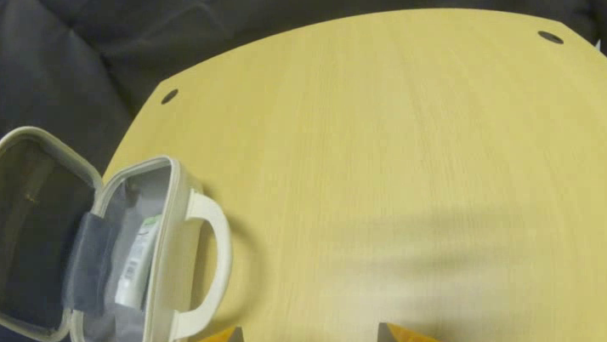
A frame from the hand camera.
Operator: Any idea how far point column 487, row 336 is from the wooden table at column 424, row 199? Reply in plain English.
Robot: Looks like 15.2 centimeters.
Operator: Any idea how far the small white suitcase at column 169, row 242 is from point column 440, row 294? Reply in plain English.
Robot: Looks like 24.8 centimeters.
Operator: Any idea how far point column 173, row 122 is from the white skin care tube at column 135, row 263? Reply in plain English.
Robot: Looks like 32.5 centimeters.
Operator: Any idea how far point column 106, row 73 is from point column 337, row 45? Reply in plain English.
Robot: Looks like 91.7 centimeters.
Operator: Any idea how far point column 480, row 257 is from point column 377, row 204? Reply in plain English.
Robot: Looks like 11.1 centimeters.
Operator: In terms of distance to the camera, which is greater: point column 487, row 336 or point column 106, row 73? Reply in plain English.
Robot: point column 106, row 73
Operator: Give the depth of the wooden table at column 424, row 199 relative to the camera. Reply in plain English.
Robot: About 23.4 centimeters.
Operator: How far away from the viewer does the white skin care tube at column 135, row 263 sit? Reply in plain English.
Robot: 28.9 centimeters or so.
